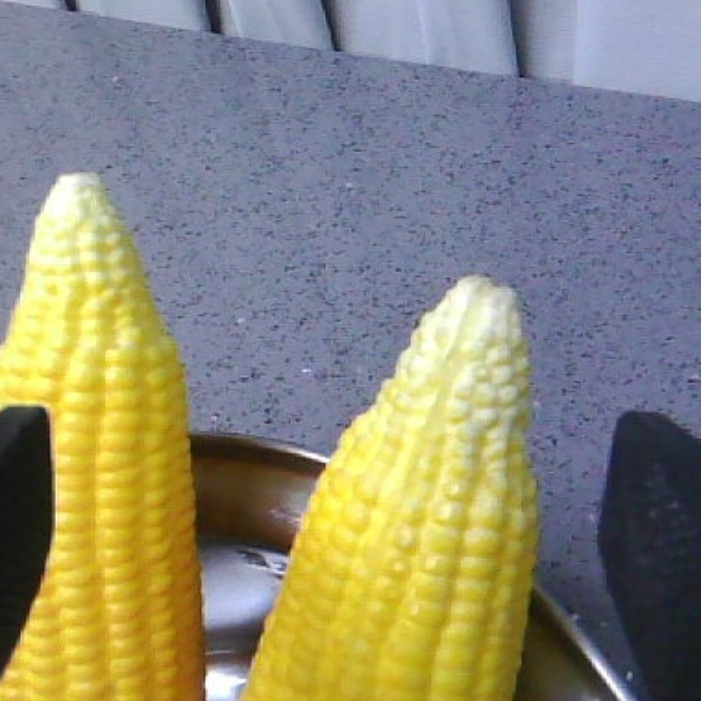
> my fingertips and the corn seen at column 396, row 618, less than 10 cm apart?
Yes.
